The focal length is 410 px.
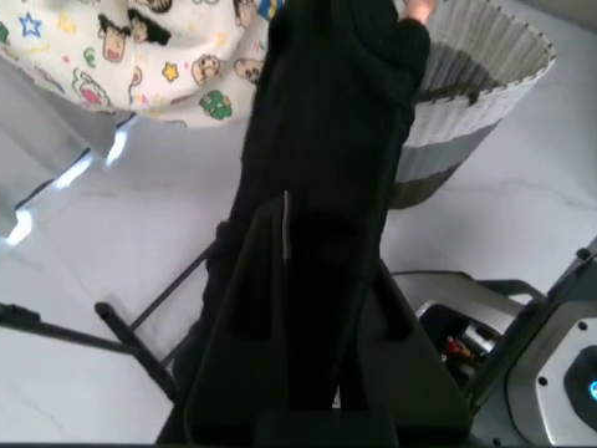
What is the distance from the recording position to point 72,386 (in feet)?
3.466

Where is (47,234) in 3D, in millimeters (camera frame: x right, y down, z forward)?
(-811, 34, 1240)

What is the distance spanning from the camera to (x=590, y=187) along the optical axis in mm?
1205

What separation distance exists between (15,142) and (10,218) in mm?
269

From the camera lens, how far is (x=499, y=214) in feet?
3.890

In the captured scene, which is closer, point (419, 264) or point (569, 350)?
point (569, 350)

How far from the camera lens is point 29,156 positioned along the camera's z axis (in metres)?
1.203

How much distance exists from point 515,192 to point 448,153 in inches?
14.03

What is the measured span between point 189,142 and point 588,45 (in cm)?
136.5

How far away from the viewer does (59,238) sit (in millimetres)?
1234

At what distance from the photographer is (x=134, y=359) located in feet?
3.532

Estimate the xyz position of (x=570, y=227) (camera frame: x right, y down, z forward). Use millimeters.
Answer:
(746, 8, 1162)

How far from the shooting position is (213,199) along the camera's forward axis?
1.257 metres

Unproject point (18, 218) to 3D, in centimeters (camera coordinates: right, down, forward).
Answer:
(-93.4, -1.9, 126.7)

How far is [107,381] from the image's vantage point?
1.057 m

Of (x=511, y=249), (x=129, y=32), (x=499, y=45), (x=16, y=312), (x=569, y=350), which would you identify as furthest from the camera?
(x=511, y=249)

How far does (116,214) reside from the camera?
1.255 metres

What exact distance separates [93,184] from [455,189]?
115.0 centimetres

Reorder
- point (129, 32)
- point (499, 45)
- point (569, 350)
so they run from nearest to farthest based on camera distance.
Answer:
1. point (569, 350)
2. point (129, 32)
3. point (499, 45)

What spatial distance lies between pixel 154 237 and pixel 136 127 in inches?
17.07

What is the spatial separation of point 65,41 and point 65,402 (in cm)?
96.4

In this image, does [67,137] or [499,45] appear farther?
[67,137]

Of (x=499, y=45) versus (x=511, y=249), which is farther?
(x=511, y=249)
